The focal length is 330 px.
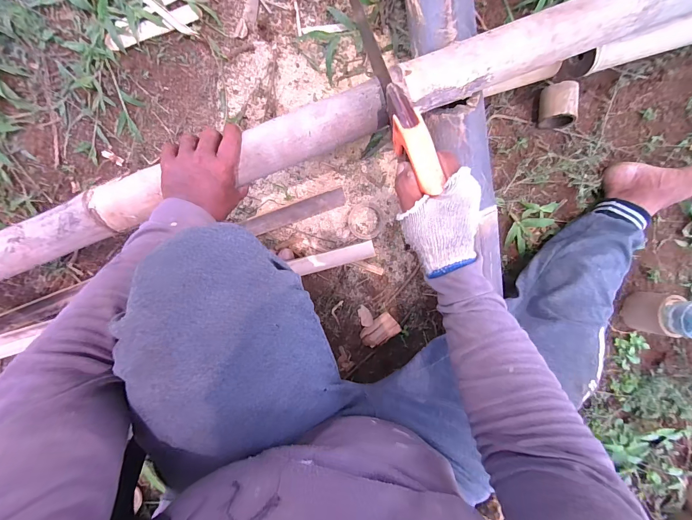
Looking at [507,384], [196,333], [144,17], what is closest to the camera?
[196,333]

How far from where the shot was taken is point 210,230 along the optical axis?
245mm

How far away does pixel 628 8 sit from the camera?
426 mm

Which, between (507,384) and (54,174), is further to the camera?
(54,174)

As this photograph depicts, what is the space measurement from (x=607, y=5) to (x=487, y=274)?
1.251 feet

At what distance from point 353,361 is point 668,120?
0.792 metres

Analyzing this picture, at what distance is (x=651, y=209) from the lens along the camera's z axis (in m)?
0.597

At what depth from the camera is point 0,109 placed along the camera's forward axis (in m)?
0.533

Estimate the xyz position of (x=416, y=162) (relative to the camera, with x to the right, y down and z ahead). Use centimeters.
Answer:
(7.3, -10.2, 34.3)

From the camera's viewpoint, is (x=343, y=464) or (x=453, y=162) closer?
(x=343, y=464)

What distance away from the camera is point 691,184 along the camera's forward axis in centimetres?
58.5

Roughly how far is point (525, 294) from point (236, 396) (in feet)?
1.626

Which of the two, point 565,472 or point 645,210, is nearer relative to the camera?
point 565,472

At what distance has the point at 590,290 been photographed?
1.708 ft

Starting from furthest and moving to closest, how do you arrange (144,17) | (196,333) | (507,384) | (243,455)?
(144,17) → (507,384) → (243,455) → (196,333)

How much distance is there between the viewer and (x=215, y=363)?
0.209 m

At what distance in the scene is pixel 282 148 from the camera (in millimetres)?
437

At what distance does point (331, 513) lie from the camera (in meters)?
0.213

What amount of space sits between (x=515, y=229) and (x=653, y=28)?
13.49 inches

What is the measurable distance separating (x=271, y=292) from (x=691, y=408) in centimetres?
94.0

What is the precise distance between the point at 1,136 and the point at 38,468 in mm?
616

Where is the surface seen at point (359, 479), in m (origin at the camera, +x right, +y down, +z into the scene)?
(0.010, 0.171, 0.254)

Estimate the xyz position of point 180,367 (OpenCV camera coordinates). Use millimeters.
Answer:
(-103, 67, 203)
